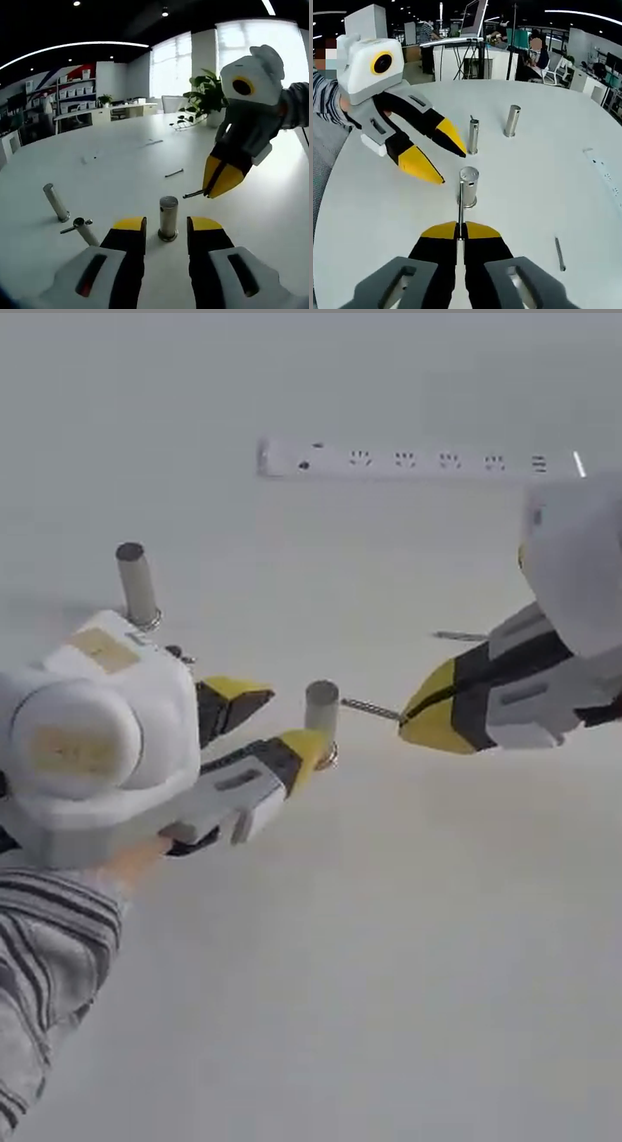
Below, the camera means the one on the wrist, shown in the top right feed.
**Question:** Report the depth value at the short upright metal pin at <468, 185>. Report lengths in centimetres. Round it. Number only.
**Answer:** 14

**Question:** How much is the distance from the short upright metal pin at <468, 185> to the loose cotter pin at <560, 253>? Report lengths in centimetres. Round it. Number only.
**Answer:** 16

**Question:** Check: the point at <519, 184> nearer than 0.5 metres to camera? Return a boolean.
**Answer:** true

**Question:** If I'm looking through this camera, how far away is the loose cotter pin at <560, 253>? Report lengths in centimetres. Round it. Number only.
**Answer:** 13

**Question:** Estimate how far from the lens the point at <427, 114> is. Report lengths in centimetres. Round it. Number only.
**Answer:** 16

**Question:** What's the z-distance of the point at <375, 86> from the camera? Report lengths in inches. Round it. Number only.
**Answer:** 5

